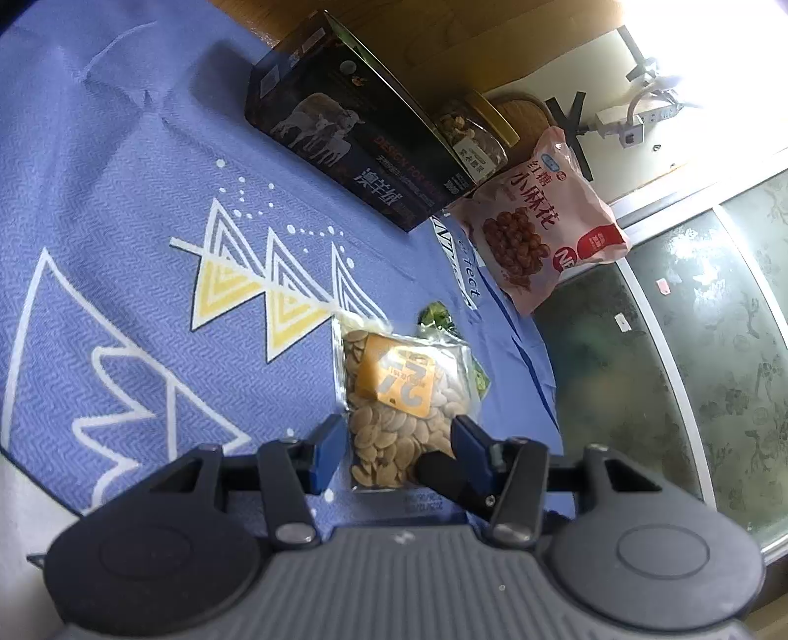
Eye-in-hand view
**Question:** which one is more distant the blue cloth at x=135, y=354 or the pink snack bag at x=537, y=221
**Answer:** The pink snack bag

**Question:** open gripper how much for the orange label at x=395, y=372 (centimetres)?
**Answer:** 3.7 cm

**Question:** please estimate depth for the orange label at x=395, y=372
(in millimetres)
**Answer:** 179 mm

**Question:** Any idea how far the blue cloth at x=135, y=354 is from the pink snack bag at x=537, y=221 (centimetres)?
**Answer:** 53.2 cm

